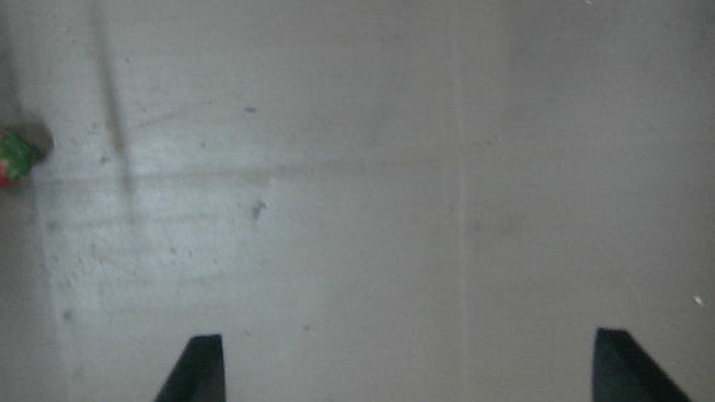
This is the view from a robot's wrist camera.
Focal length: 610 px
Where does the strawberry seen at (1, 157) sit, left or right, with respect to the gripper? Reply in plain English.
Answer: With the gripper as reference, the strawberry seen at (1, 157) sits to the left.
In this camera frame, is the strawberry seen at (1, 157) above or below where the gripper is pointing, i.e. should it move up or down? Reply in plain English.
Answer: From the wrist cam's viewpoint, getting the tool on the strawberry seen at (1, 157) means going up.
Can you tell how far the strawberry seen at (1, 157) is from the camera? Reply in plain English.
Answer: The z-distance from the camera to the strawberry seen at (1, 157) is 33.7 centimetres.
